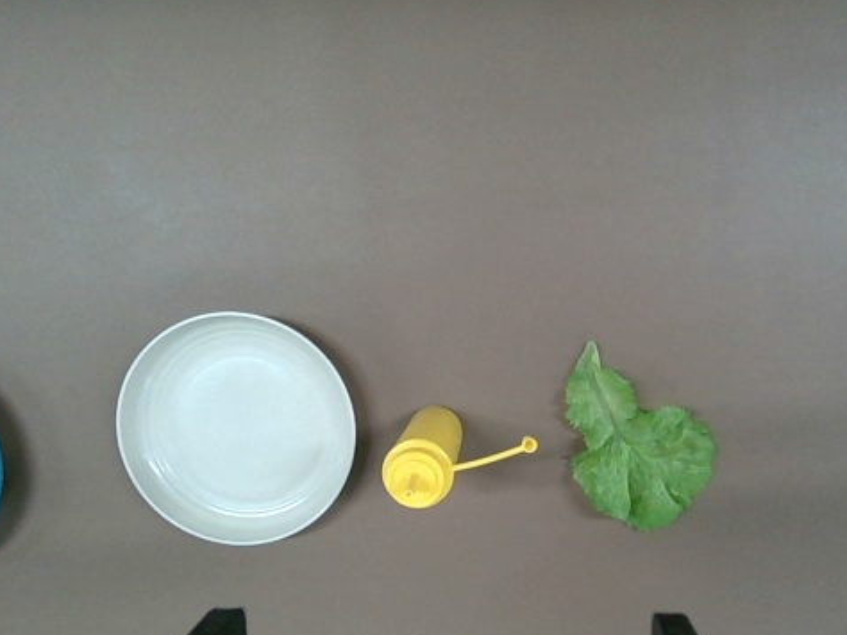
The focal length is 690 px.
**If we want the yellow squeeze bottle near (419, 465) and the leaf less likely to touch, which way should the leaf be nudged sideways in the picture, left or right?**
right

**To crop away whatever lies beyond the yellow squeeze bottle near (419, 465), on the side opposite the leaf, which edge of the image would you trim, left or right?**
left

